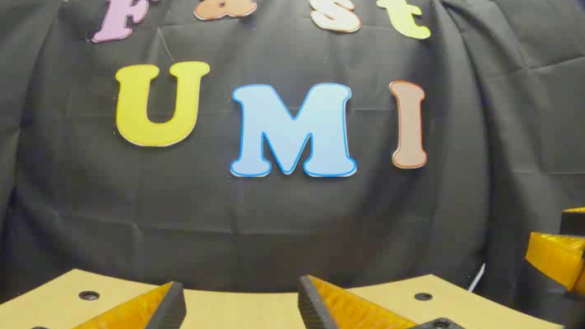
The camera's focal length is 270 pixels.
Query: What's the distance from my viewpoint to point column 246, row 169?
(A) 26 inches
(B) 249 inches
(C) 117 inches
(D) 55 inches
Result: A
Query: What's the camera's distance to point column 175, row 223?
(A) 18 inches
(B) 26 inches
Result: B
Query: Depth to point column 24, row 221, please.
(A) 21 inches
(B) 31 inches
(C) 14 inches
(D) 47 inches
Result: A
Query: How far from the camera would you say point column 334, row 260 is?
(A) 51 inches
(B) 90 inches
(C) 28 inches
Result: C
